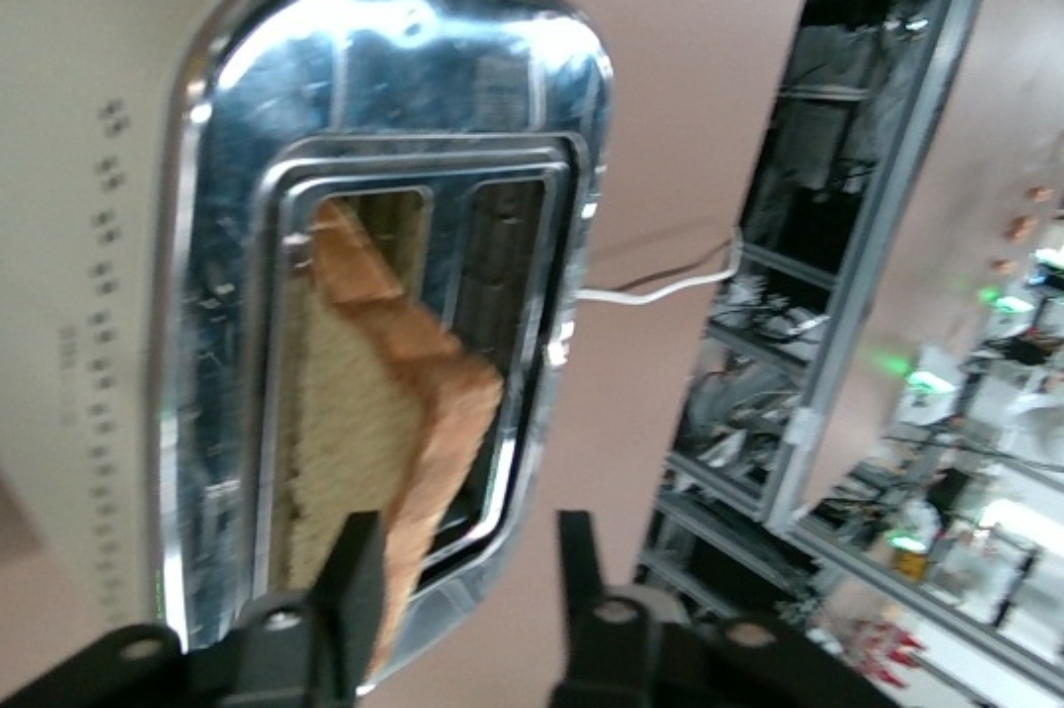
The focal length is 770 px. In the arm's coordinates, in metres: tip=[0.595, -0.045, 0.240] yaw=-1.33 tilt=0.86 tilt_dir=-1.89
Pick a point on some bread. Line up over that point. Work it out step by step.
Bread: pixel (390, 406)
Spot straight below the gripper: (425, 512)
Gap right in the image ≈ 0.000 m
Gap up in the image ≈ 0.025 m
Image right, in the arm's axes = (cos(yaw), sin(yaw)) = (cos(-1.33), sin(-1.33)) = (0.238, -0.971)
Image up, in the arm's axes = (-sin(yaw), cos(yaw)) = (0.971, 0.238)
Move = gap right · image right + gap up · image up = 0.000 · (0.238, -0.971) + 0.025 · (0.971, 0.238) = (0.024, 0.006) m
Target = tip + move = (0.595, -0.045) + (0.024, 0.006) = (0.619, -0.039) m
Length of the move = √(0.024² + 0.006²) = 0.025 m
Already lined up (within 0.02 m)? 0.025 ≥ 0.02, so no
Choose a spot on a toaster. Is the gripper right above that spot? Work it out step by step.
Toaster: pixel (180, 82)
Spot straight below the gripper: (425, 512)
Gap right in the image ≈ -0.012 m
Gap up in the image ≈ 0.091 m
Image right, in the arm's axes = (cos(yaw), sin(yaw)) = (cos(-1.33), sin(-1.33)) = (0.238, -0.971)
Image up, in the arm's axes = (-sin(yaw), cos(yaw)) = (0.971, 0.238)
Move = gap right · image right + gap up · image up = -0.012 · (0.238, -0.971) + 0.091 · (0.971, 0.238) = (0.086, 0.033) m
Target = tip + move = (0.595, -0.045) + (0.086, 0.033) = (0.681, -0.012) m
Length of the move = √(0.086² + 0.033²) = 0.092 m
Lined up (within 0.02 m)? 0.092 ≥ 0.02, so no
